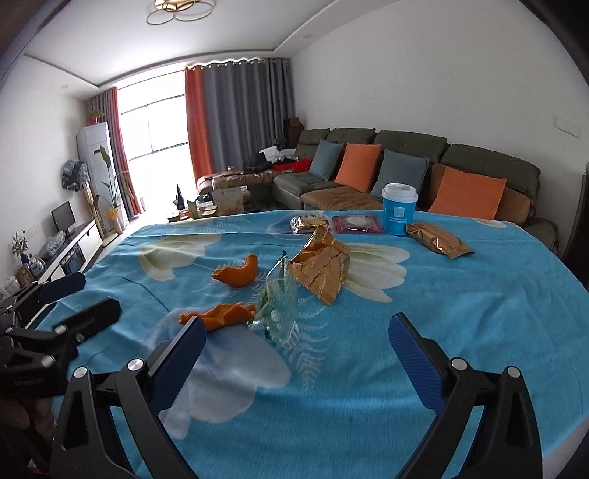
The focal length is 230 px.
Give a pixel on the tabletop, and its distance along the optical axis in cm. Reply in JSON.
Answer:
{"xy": [460, 313], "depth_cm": 18.4}

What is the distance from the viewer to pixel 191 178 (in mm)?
3442

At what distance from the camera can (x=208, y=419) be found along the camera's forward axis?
121mm

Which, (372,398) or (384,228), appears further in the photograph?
(384,228)

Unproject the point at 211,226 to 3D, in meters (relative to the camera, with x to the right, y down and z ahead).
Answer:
(-0.166, -0.056, 0.416)

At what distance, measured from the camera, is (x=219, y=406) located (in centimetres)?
13.1

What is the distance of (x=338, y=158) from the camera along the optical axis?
6.654 feet

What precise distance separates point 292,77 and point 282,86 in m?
0.28

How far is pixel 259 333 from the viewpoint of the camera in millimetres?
196

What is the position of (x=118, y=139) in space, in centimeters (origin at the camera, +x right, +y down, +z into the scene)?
(-280.4, -182.2, 237.1)

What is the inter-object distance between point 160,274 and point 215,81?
387.2 centimetres

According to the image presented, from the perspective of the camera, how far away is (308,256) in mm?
268

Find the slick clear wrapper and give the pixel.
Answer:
(280, 306)

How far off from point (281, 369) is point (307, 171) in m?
2.47

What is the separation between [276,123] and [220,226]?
376.8cm

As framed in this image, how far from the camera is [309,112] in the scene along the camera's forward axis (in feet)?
9.95

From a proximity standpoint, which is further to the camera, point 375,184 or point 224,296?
point 375,184

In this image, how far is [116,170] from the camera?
2519 millimetres

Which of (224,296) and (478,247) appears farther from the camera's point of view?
(478,247)
